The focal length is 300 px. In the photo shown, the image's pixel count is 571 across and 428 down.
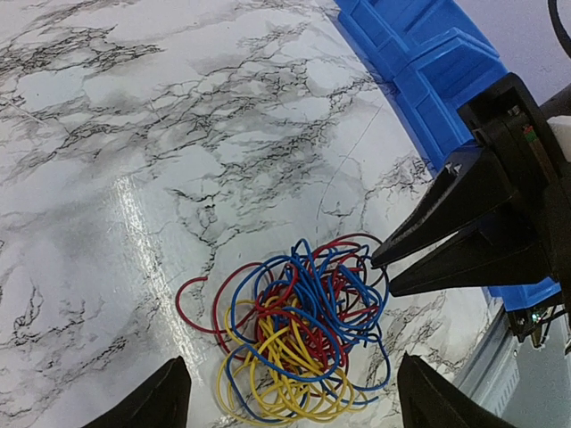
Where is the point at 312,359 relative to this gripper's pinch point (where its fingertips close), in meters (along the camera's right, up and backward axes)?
(0.011, -0.024, -0.062)

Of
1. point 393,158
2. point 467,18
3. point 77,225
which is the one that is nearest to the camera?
point 77,225

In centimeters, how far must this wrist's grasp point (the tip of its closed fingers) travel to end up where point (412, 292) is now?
7.6

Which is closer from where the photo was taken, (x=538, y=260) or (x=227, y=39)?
(x=538, y=260)

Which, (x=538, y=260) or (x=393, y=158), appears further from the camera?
(x=393, y=158)

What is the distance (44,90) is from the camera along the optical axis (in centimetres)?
15.5

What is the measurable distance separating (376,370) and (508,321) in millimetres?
260

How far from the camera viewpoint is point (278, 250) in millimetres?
202

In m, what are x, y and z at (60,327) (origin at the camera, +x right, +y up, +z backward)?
(-0.127, -0.059, -0.125)

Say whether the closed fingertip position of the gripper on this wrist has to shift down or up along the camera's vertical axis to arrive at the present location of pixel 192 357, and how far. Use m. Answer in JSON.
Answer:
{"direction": "down", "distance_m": 0.025}

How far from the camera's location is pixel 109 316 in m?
0.141

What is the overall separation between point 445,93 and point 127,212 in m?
0.461

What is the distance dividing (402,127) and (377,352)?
24.8 centimetres

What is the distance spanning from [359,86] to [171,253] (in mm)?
270

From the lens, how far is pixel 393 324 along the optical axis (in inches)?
8.90

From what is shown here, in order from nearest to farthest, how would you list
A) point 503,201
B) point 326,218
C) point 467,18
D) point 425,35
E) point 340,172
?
point 503,201
point 326,218
point 340,172
point 467,18
point 425,35

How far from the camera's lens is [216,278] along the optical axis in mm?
177

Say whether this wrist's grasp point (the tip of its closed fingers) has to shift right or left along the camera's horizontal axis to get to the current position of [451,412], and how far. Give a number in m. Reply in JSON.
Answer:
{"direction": "right", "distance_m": 0.038}

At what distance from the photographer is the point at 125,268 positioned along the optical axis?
153mm

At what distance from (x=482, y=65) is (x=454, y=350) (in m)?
0.394

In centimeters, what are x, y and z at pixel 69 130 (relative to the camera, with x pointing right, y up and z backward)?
(-14.9, 6.0, -15.9)

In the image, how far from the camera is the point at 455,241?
0.484ft

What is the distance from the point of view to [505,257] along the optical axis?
10.6 centimetres

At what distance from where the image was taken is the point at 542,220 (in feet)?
0.307

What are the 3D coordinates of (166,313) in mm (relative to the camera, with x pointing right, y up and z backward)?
(-71, -53, -157)

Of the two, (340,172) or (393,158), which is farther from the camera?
(393,158)

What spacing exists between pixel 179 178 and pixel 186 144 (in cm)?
2.7
